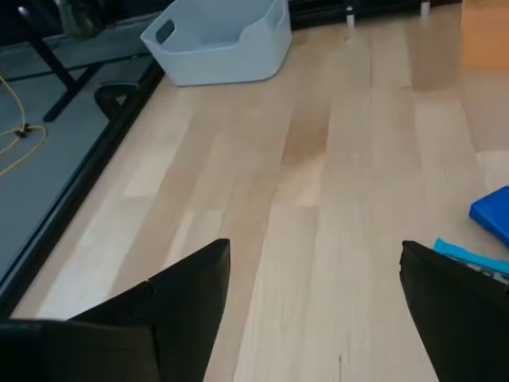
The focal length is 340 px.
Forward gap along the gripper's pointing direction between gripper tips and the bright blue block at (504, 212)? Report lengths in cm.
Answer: 13.8
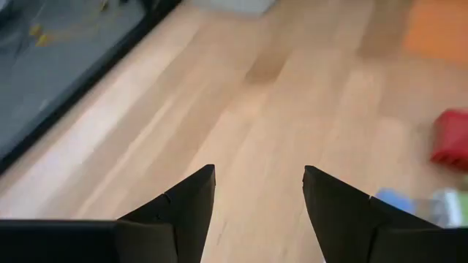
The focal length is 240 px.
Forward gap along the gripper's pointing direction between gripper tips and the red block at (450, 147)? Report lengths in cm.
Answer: 11.4
